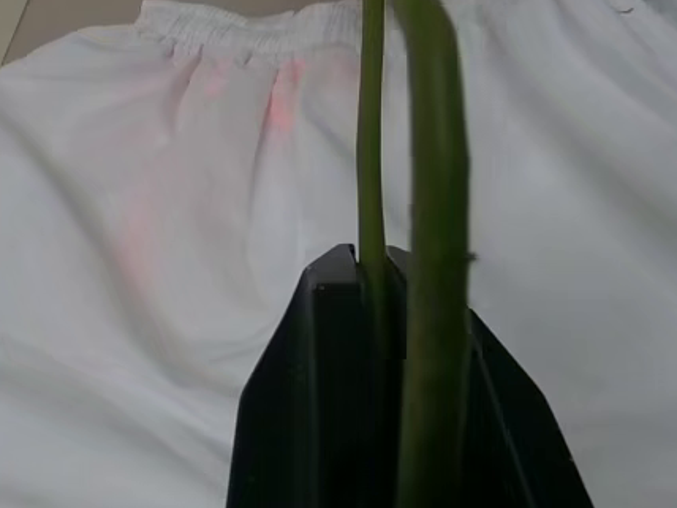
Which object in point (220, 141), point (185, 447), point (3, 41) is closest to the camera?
point (185, 447)

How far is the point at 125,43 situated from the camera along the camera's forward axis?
12.06 inches

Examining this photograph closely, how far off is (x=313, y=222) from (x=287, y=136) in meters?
0.048

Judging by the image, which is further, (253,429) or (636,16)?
(636,16)

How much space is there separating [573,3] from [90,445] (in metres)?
0.246

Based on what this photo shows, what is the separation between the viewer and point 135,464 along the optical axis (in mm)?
208

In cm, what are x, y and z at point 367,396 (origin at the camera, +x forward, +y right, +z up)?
(6.8, 0.3, -1.5)

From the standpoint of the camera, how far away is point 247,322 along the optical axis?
232mm

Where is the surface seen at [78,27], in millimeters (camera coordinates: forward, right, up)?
(378, -164, 143)

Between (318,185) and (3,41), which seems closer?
(318,185)

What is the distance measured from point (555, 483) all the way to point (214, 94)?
25.8cm

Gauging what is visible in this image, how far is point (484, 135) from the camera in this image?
0.809 feet

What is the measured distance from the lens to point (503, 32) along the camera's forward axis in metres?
0.258

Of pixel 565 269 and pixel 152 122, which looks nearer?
pixel 565 269

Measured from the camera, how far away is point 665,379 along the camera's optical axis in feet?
0.627

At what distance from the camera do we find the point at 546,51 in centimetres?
24.6

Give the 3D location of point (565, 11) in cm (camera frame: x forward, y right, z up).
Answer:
(24.6, 8.9, 9.6)

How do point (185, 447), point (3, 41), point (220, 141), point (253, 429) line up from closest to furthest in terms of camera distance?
point (253, 429), point (185, 447), point (220, 141), point (3, 41)

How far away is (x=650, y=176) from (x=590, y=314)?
52 mm

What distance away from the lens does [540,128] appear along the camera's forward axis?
239 millimetres

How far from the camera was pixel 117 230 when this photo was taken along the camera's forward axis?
26.0cm

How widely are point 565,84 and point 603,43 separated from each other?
0.020 metres

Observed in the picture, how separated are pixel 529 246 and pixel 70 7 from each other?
33.4cm
